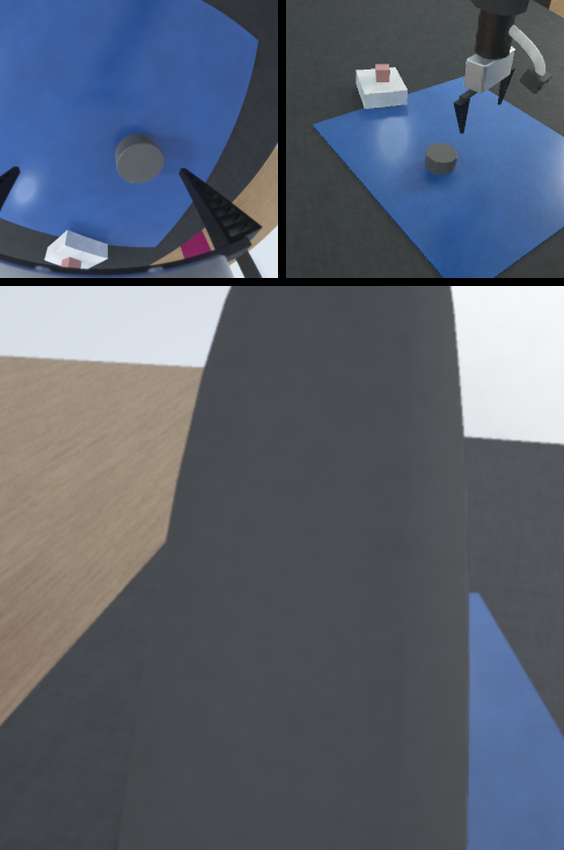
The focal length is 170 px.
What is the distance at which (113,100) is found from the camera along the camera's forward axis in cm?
17.9

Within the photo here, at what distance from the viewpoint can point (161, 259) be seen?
1.818 m

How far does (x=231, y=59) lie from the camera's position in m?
0.185

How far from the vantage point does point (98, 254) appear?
25.8 cm

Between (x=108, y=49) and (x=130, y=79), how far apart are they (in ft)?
0.132

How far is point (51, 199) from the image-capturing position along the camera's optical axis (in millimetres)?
222

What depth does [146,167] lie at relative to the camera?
190mm

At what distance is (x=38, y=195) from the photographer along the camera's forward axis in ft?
0.705

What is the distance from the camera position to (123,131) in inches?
7.75

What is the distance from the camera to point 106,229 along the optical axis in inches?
10.70

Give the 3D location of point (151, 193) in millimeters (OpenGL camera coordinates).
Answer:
(22, -83, -248)

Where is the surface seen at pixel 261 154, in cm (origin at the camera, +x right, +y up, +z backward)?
(24.7, -3.5, -27.7)

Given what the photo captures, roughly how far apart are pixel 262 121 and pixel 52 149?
0.333m

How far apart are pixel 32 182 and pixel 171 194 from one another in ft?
0.703

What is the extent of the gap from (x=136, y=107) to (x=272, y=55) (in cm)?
25.2

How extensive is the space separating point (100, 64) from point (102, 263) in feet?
1.462

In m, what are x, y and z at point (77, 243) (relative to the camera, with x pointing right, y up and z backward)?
(-0.099, -0.192, -0.248)
